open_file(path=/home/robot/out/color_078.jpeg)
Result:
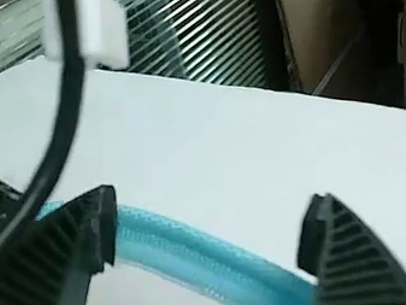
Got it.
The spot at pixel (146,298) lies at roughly 36.6 centimetres from the camera.
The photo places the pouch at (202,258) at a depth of 14.9 centimetres.
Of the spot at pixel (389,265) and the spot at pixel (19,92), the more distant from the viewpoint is the spot at pixel (19,92).
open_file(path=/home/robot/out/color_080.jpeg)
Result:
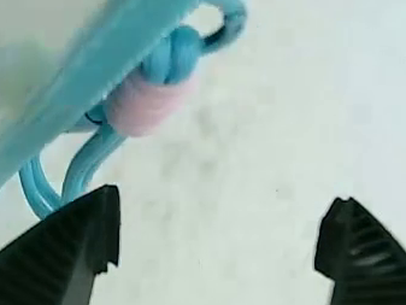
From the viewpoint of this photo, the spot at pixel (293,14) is 34.1 centimetres away.
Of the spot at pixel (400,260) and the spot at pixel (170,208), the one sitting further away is the spot at pixel (170,208).
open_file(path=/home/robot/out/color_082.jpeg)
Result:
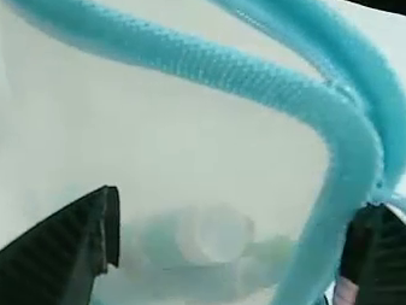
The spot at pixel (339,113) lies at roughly 12.7 centimetres from the camera.
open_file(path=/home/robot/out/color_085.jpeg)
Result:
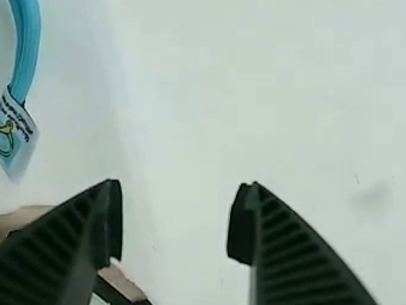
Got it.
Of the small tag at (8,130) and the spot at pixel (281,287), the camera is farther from the small tag at (8,130).
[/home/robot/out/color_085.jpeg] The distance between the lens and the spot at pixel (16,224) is 23.0 centimetres.
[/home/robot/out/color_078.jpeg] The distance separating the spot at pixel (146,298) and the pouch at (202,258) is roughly 23.1 centimetres.
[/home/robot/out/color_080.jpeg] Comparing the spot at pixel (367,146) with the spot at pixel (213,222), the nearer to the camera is the spot at pixel (213,222).
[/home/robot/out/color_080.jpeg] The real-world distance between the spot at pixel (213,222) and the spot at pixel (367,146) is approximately 12.2 centimetres.
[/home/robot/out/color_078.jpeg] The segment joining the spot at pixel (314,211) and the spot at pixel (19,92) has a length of 54.8 centimetres.
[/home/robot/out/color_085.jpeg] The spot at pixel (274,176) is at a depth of 23.7 centimetres.
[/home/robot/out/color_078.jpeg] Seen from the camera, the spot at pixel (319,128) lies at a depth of 47.3 centimetres.
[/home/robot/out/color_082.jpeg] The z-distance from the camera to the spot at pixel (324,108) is 12.7 centimetres.
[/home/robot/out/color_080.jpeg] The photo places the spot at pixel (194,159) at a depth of 28.5 centimetres.
